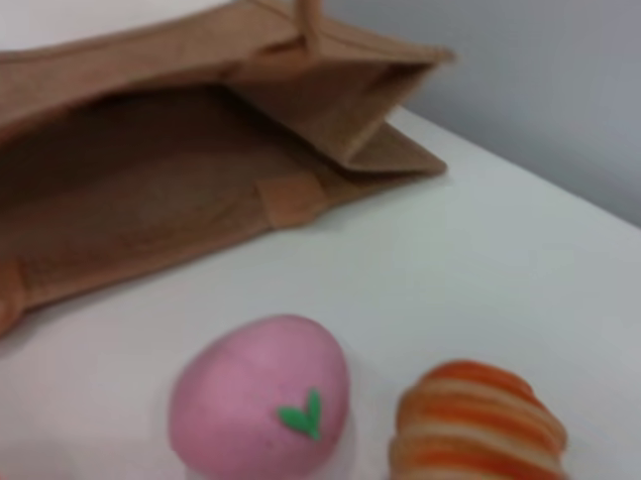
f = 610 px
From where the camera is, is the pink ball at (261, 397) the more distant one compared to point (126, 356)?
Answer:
No.
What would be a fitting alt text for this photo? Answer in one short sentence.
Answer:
A pink toy with a green leaf mark and an orange-striped toy lie near an open brown bag.
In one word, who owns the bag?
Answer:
Unknown
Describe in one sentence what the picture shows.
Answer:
On a white surface, an open brown bag lies on its side behind a rounded pink object with a green leaf shape and a striped orange and tan object.
